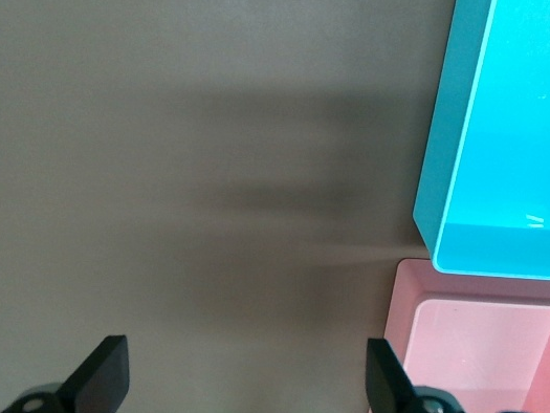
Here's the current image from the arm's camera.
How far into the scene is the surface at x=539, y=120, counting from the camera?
43cm
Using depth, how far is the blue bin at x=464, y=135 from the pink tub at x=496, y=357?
37cm
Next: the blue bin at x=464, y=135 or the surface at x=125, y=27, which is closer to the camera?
The blue bin at x=464, y=135
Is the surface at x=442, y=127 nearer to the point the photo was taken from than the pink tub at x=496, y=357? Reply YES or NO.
YES
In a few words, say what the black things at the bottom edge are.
The gripper's fingers
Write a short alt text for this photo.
Blue and pink bins beside an open gripper
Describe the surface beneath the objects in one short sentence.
It is a plain, smooth grey-brown surface with soft shadows and faint reflections.
